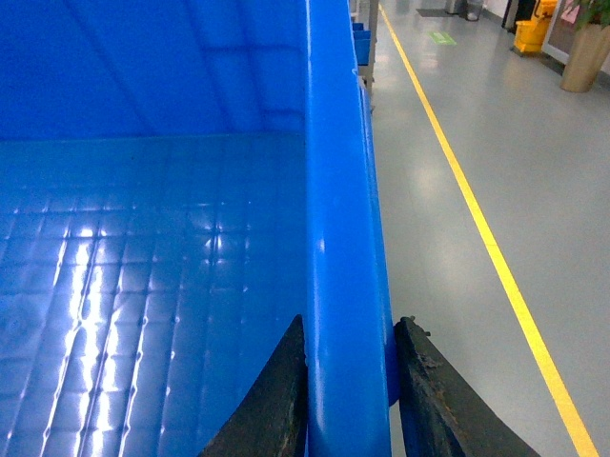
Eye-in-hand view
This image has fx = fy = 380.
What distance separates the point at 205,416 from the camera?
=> 21.4 cm
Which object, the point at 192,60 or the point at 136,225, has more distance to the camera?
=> The point at 136,225
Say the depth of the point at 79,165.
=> 29.6 cm
